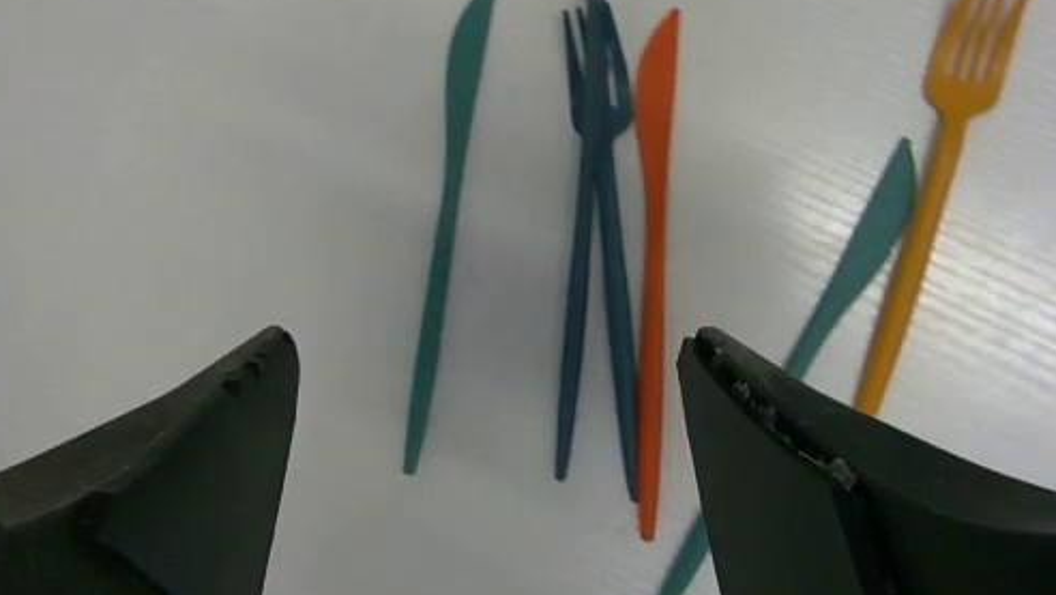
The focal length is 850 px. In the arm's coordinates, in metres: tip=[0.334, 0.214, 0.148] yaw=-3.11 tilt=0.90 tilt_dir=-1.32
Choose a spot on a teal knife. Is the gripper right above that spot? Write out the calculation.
Teal knife: at (447, 230)
Going straight down, the gripper lands at: (611, 290)
Error right in the image ≈ -0.062 m
Error up in the image ≈ 0.022 m
Image right, in the arm's axes = (cos(yaw), sin(yaw)) = (cos(-3.11), sin(-3.11)) = (-1.000, -0.032)
Image up, in the arm's axes = (-sin(yaw), cos(yaw)) = (0.032, -1.000)
Move = error right × image right + error up × image up = -0.062 × (-1.000, -0.032) + 0.022 × (0.032, -1.000) = (0.063, -0.020) m
New position = tip + move = (0.334, 0.214) + (0.063, -0.020) = (0.397, 0.194) m
Distance to move = √(0.063² + (-0.020)²) = 0.066 m
Lined up (within 0.02 m)? 0.066 ≥ 0.02, so no
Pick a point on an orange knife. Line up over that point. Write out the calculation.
Orange knife: at (655, 252)
Going straight down, the gripper lands at: (611, 290)
Error right in the image ≈ 0.015 m
Error up in the image ≈ 0.014 m
Image right, in the arm's axes = (cos(yaw), sin(yaw)) = (cos(-3.11), sin(-3.11)) = (-1.000, -0.032)
Image up, in the arm's axes = (-sin(yaw), cos(yaw)) = (0.032, -1.000)
Move = error right × image right + error up × image up = 0.015 × (-1.000, -0.032) + 0.014 × (0.032, -1.000) = (-0.015, -0.014) m
New position = tip + move = (0.334, 0.214) + (-0.015, -0.014) = (0.319, 0.200) m
Distance to move = √((-0.015)² + (-0.014)²) = 0.021 m
Already lined up (within 0.02 m)? 0.021 ≥ 0.02, so no
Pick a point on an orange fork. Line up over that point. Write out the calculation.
Orange fork: at (951, 155)
Going straight down, the gripper lands at: (611, 290)
Error right in the image ≈ 0.112 m
Error up in the image ≈ 0.044 m
Image right, in the arm's axes = (cos(yaw), sin(yaw)) = (cos(-3.11), sin(-3.11)) = (-1.000, -0.032)
Image up, in the arm's axes = (-sin(yaw), cos(yaw)) = (0.032, -1.000)
Move = error right × image right + error up × image up = 0.112 × (-1.000, -0.032) + 0.044 × (0.032, -1.000) = (-0.111, -0.048) m
New position = tip + move = (0.334, 0.214) + (-0.111, -0.048) = (0.223, 0.166) m
Distance to move = √((-0.111)² + (-0.048)²) = 0.121 m
Already lined up (within 0.02 m)? 0.121 ≥ 0.02, so no
